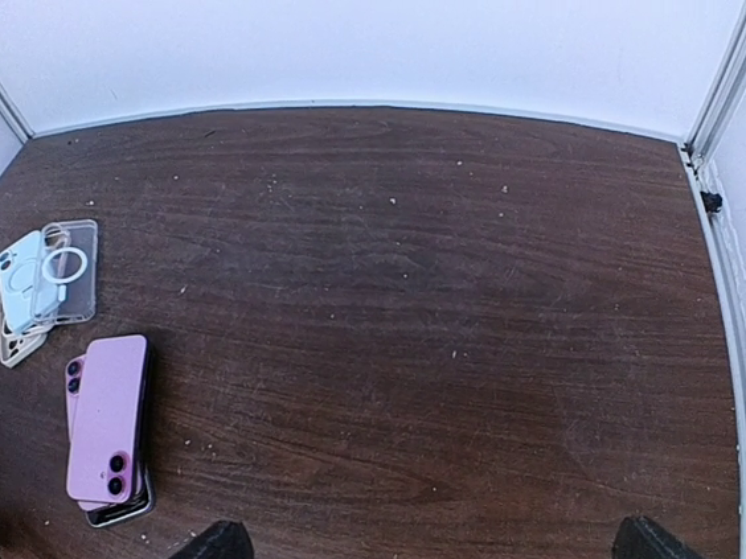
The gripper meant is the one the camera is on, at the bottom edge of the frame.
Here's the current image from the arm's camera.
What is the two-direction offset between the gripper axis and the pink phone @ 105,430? 26.1 centimeters left / 11.6 centimeters down.
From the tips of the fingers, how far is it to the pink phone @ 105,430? 33.0 centimeters.
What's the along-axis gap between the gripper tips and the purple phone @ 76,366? 21.3 centimeters.
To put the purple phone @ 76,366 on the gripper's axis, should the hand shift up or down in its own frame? Down.
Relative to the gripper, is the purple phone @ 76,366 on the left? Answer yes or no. Yes.
